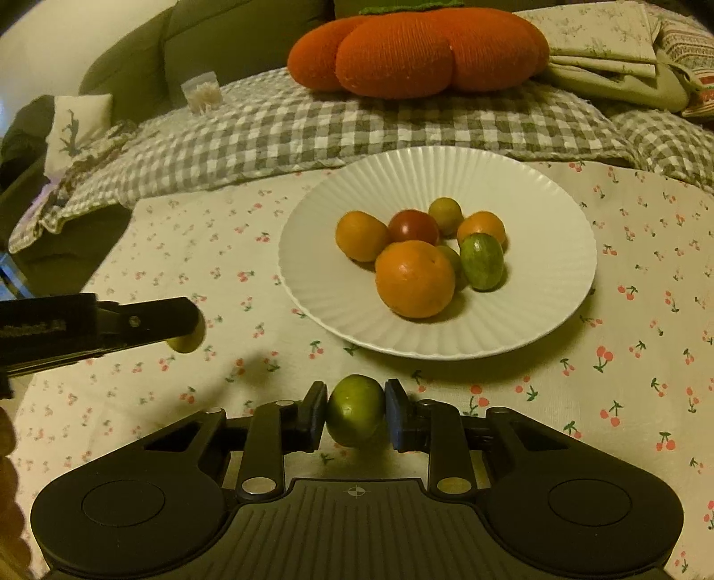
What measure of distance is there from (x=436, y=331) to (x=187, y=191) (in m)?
0.399

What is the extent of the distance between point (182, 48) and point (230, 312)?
102.0 cm

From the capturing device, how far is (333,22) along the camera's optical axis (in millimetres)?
318

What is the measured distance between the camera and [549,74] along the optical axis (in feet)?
1.173

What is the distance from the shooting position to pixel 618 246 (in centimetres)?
20.8

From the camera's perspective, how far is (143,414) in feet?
0.650

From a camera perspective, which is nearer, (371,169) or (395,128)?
(371,169)

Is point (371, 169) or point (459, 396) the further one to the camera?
point (371, 169)

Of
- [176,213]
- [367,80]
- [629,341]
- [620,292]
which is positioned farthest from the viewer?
[176,213]

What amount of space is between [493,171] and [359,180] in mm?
113

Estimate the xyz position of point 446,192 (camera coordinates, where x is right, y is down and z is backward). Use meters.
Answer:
(0.073, -0.096, -0.257)

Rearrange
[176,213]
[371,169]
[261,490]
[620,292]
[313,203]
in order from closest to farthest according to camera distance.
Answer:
[261,490], [620,292], [313,203], [371,169], [176,213]

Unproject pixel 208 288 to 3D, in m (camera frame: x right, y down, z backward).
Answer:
(-0.130, -0.017, -0.269)

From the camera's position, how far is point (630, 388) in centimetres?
14.2

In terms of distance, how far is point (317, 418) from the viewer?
0.103 metres

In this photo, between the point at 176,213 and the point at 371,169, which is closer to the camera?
the point at 371,169

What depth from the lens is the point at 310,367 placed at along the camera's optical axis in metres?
0.198

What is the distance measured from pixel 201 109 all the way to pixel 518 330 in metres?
0.640

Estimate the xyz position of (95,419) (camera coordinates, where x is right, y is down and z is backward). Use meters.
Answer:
(-0.219, 0.092, -0.201)

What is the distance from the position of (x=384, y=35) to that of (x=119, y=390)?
16.50 inches

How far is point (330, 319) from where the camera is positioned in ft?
0.555

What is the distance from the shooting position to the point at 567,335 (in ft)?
0.570

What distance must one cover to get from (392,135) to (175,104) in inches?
36.54
